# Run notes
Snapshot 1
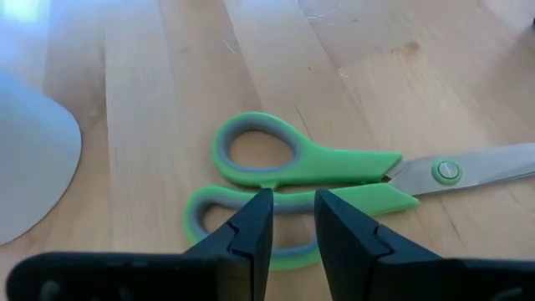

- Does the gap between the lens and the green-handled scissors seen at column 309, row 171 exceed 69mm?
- yes
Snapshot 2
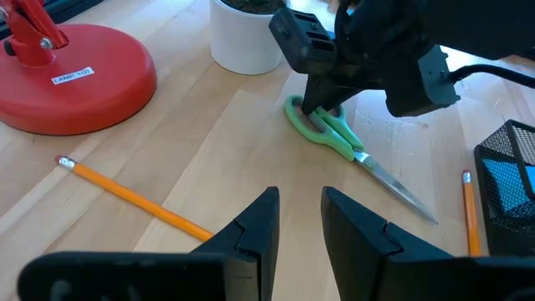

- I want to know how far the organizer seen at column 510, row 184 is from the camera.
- From the viewpoint of this photo, the organizer seen at column 510, row 184 is 255mm away.
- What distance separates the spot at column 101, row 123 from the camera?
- The photo places the spot at column 101, row 123 at a depth of 248mm.
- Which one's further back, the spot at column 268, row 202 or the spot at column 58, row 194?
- From the camera's viewpoint, the farther of the spot at column 268, row 202 and the spot at column 58, row 194 is the spot at column 58, row 194.
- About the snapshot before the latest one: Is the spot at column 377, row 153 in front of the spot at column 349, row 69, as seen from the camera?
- yes
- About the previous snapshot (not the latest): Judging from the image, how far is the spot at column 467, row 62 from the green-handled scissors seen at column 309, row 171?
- The vector from the spot at column 467, row 62 to the green-handled scissors seen at column 309, row 171 has a length of 104mm.
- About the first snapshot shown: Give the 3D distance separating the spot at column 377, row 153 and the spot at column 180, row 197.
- The vector from the spot at column 377, row 153 to the spot at column 180, row 197 has a length of 100mm.
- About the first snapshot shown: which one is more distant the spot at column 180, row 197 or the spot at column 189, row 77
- Comparing how far the spot at column 180, row 197 and the spot at column 189, row 77 are from the camera, the farther is the spot at column 189, row 77.
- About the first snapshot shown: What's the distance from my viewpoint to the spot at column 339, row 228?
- The range from the camera to the spot at column 339, row 228 is 76mm.
